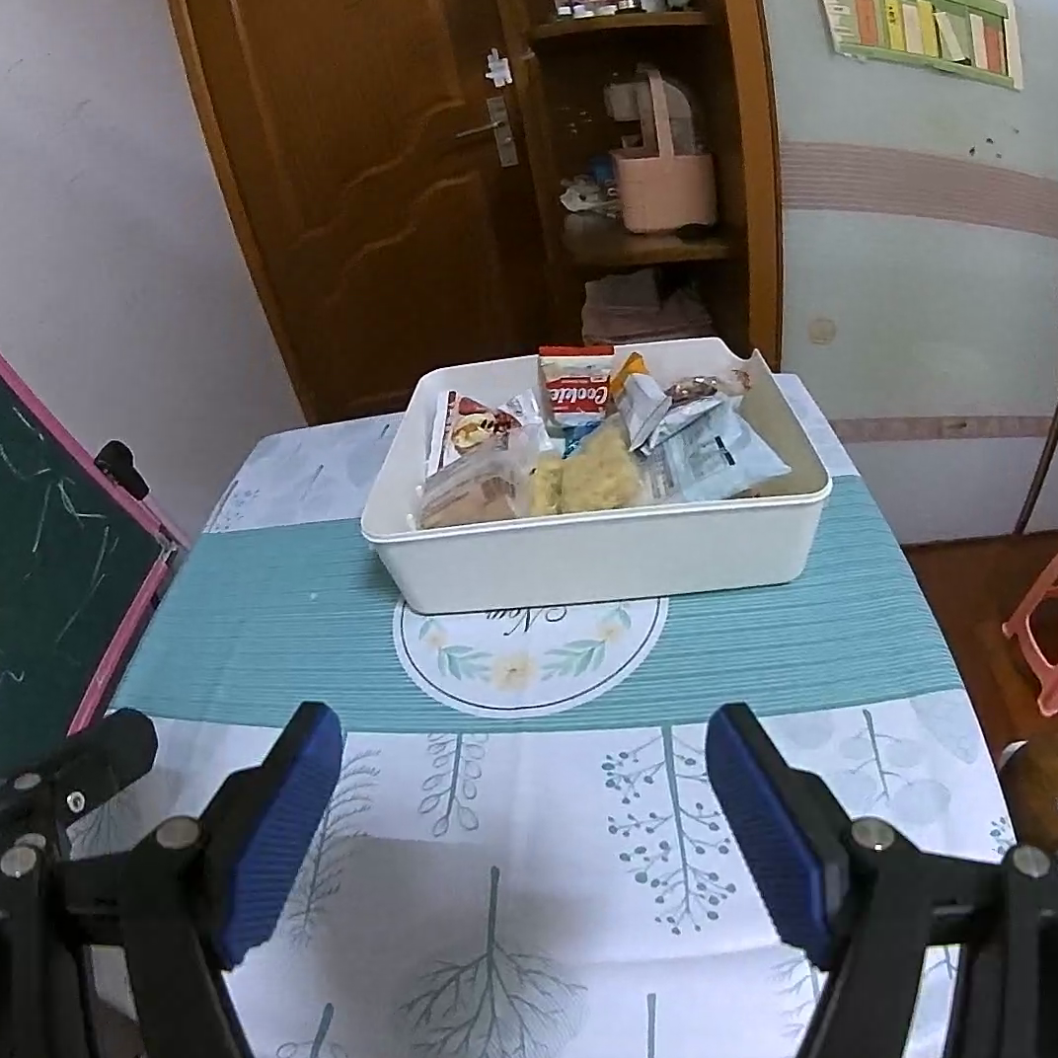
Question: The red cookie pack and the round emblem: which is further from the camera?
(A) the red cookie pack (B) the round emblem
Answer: (A) the red cookie pack

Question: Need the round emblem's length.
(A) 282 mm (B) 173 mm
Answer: (B) 173 mm

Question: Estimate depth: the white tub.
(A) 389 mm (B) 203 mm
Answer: (A) 389 mm

